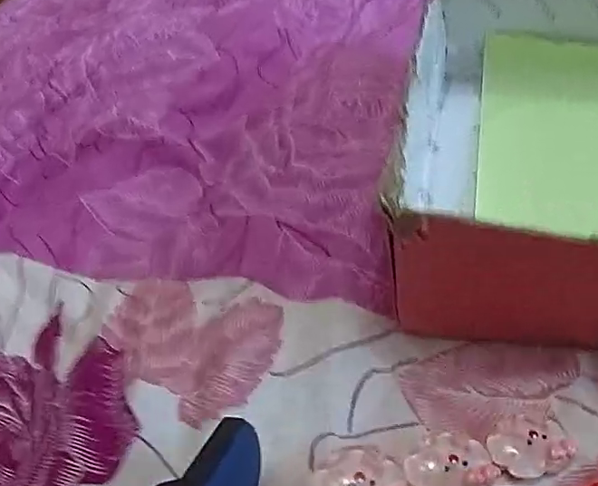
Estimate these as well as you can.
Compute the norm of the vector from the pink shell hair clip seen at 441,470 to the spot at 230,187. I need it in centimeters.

13.5

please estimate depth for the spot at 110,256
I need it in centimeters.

20.3

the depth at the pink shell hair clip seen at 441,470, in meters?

0.123

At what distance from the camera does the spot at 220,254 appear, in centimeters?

18.8

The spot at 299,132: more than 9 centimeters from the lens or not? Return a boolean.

True

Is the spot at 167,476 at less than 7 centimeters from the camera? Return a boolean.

False

